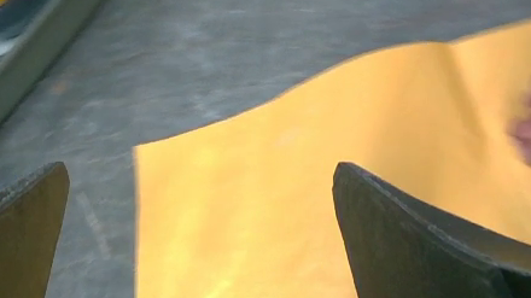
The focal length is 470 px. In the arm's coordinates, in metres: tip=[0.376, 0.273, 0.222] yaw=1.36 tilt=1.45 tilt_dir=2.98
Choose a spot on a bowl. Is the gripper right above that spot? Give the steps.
Bowl: pixel (5, 19)
Going straight down, the gripper lands at: (316, 291)
Gap right in the picture ≈ -0.282 m
Gap up in the picture ≈ 0.291 m
Picture right, in the arm's axes = (cos(yaw), sin(yaw)) = (cos(1.36), sin(1.36)) = (0.209, 0.978)
Picture up, in the arm's axes = (-sin(yaw), cos(yaw)) = (-0.978, 0.209)
Move = gap right · picture right + gap up · picture up = -0.282 · (0.209, 0.978) + 0.291 · (-0.978, 0.209) = (-0.344, -0.215) m
Target = tip + move = (0.376, 0.273) + (-0.344, -0.215) = (0.032, 0.058) m
Length of the move = √((-0.344)² + (-0.215)²) = 0.406 m
Lined up (within 0.02 m)? 0.406 ≥ 0.02, so no
